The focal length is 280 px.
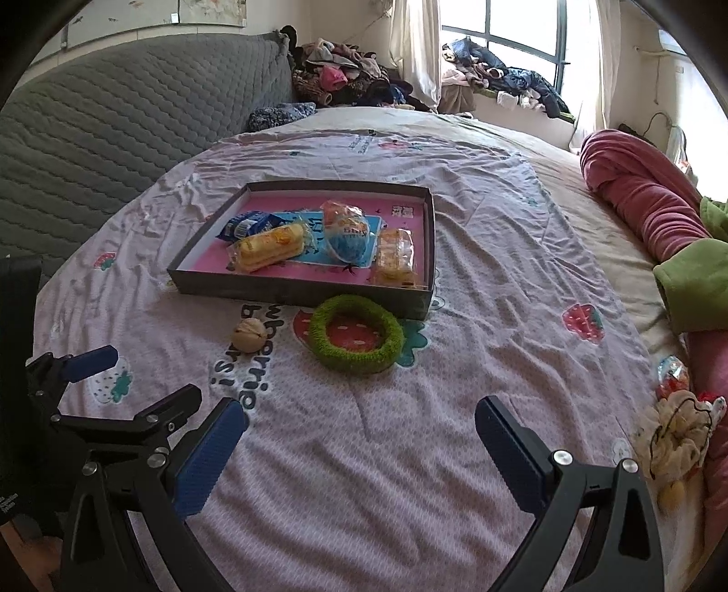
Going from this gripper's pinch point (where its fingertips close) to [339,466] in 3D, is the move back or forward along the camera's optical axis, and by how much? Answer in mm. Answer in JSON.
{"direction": "forward", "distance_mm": 36}

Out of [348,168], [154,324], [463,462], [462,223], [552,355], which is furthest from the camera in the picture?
[348,168]

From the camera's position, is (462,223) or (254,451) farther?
(462,223)

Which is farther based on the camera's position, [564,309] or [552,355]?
[564,309]

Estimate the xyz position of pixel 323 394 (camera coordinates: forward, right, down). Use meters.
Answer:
(0.204, -0.028, 0.057)

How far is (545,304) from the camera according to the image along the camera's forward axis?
0.868ft

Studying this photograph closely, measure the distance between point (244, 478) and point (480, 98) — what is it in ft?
9.477

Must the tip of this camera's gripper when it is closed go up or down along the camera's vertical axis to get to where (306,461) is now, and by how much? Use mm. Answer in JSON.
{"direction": "down", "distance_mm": 59}

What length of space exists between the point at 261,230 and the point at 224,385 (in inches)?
8.46

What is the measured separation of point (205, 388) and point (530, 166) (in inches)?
34.46

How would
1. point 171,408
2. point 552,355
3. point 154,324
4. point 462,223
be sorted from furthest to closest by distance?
point 462,223 → point 154,324 → point 552,355 → point 171,408

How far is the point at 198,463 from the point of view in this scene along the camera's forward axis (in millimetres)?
69

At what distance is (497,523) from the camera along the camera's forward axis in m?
0.131

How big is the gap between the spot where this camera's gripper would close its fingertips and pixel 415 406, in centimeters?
8.3

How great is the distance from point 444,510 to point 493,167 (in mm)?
655

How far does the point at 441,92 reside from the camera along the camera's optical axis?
173.1cm

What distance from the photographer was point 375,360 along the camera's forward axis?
20.7 centimetres

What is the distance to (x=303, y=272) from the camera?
0.987ft

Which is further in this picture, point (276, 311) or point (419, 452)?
point (276, 311)

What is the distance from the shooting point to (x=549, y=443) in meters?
0.165

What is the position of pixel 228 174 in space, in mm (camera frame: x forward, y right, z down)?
(513, -296, -321)

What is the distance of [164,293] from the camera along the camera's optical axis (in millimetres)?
290

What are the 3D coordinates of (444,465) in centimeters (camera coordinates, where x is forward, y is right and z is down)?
(16.4, 5.6, 9.9)

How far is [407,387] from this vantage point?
0.209 metres

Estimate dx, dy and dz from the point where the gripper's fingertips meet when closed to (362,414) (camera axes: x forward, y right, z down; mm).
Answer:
(63, 0, 32)

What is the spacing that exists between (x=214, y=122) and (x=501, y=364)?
47.15 inches

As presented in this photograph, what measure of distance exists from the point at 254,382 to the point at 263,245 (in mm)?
155
